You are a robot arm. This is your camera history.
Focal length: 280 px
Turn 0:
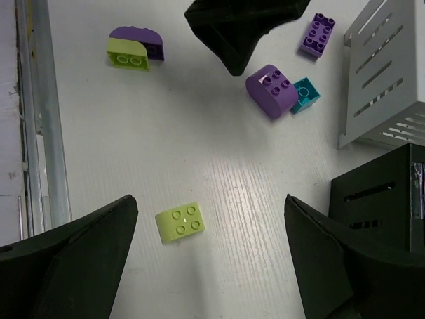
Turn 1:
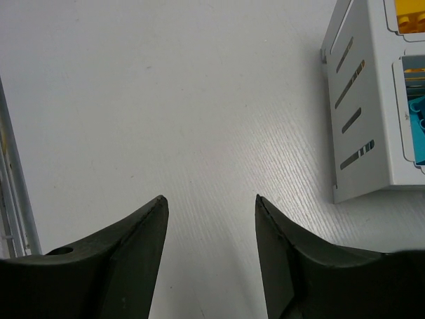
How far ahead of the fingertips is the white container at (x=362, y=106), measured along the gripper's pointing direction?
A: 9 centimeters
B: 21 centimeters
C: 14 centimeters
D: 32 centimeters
A
